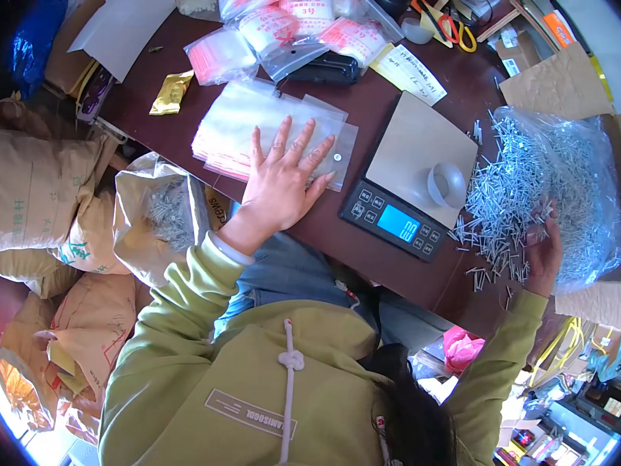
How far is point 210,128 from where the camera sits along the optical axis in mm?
292

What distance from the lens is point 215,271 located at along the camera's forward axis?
0.258m

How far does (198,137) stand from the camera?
29.3 cm

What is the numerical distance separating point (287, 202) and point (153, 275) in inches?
12.09

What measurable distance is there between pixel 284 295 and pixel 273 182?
0.171 metres

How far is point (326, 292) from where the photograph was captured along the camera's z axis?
15.80 inches

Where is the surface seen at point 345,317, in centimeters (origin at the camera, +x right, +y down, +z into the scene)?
(5.0, 12.0, 32.3)

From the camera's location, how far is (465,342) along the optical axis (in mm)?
616

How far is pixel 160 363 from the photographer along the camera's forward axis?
16.9cm

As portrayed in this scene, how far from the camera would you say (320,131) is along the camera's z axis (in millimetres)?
319

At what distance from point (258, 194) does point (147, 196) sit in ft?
1.229

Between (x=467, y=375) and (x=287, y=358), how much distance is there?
0.313 m

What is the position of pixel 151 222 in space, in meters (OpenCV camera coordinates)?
(-0.398, -0.026, 0.499)

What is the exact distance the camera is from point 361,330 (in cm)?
32.0

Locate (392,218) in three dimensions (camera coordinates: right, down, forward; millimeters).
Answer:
(116, -20, 322)

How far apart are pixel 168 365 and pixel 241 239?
0.536ft

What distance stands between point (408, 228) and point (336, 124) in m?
0.184

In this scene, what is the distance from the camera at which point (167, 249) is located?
448mm
